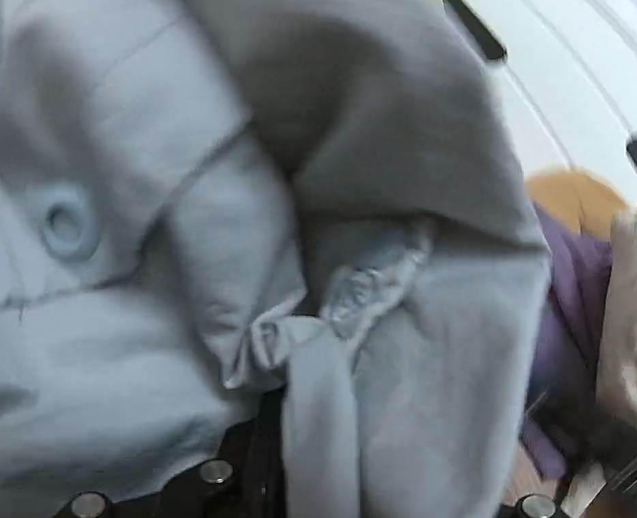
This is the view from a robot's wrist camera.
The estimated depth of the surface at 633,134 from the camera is 58 cm.
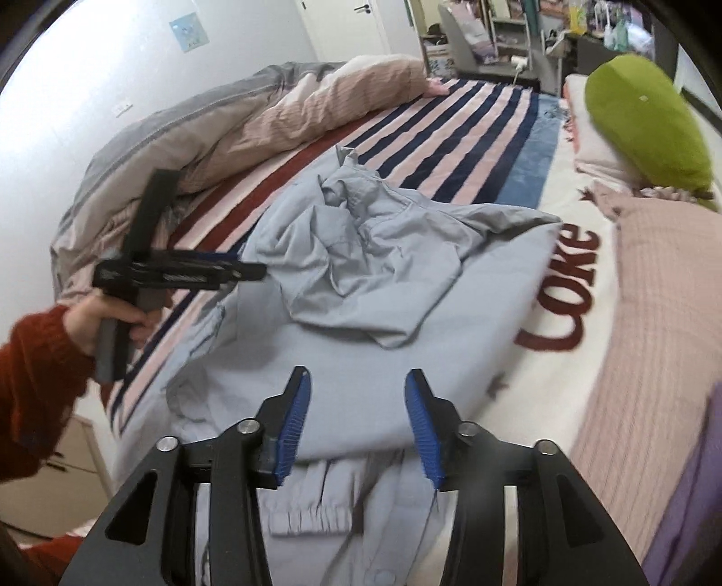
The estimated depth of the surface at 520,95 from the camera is 57 cm.
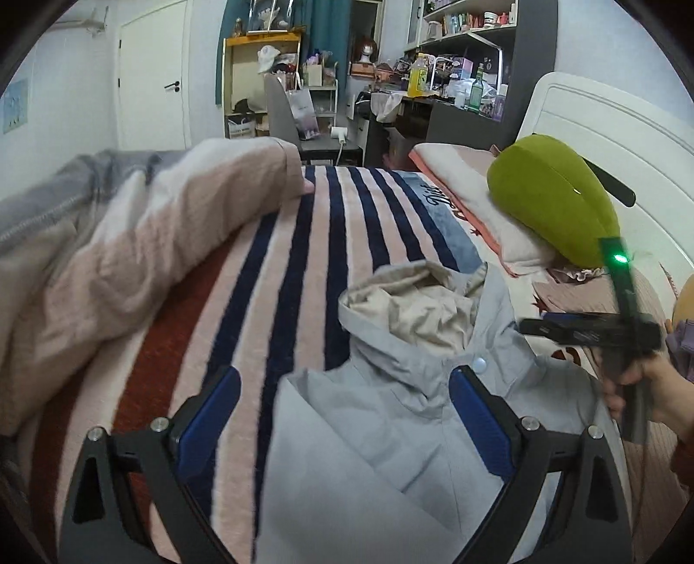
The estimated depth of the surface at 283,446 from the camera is 20 cm.
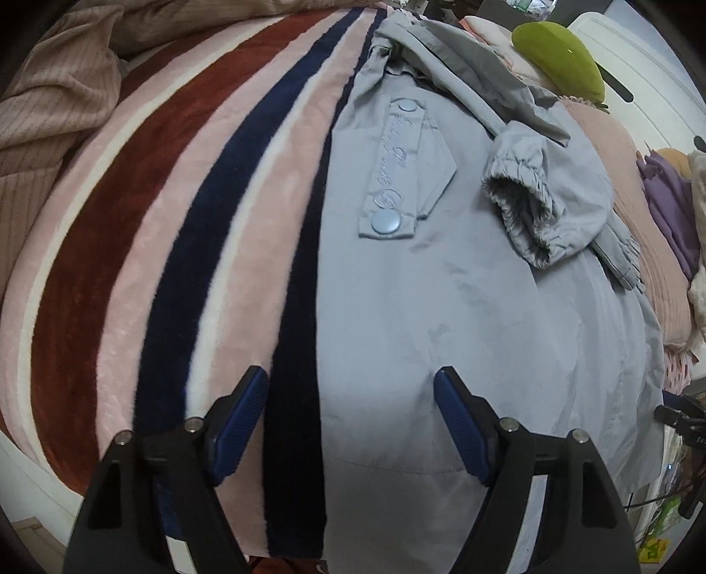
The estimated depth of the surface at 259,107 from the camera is 19 cm.
